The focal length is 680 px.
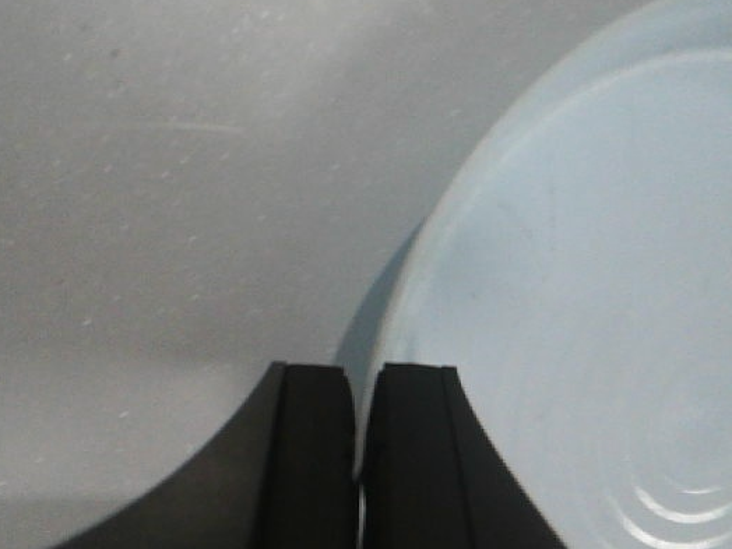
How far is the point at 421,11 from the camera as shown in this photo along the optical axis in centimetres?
13.6

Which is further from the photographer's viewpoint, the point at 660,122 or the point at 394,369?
the point at 660,122

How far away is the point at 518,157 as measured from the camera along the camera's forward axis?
0.138 m

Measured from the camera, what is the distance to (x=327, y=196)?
0.137 meters

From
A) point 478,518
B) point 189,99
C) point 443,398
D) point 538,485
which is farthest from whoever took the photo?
point 538,485

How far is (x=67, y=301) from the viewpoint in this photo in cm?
13.0

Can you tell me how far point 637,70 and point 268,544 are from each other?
0.119 m

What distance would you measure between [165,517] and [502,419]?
0.291 feet

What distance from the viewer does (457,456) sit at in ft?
0.296

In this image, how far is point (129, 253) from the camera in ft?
0.430

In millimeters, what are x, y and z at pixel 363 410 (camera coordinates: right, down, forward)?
(0, 26, 133)

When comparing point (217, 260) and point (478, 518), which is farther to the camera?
point (217, 260)

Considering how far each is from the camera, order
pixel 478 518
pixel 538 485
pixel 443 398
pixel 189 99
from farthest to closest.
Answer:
pixel 538 485 → pixel 189 99 → pixel 443 398 → pixel 478 518

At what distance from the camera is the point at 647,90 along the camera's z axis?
14.4 centimetres

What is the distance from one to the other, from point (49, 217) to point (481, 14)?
93mm

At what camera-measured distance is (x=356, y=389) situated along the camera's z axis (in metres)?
0.142

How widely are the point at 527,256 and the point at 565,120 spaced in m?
0.029

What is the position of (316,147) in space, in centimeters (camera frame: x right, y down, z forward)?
(-1.0, -2.5, 13.6)

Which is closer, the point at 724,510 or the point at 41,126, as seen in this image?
the point at 41,126

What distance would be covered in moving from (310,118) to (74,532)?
9.4cm

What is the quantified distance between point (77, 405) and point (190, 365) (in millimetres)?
22

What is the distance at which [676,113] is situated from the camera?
147 mm

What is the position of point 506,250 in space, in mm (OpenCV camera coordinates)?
(29, -5, 141)
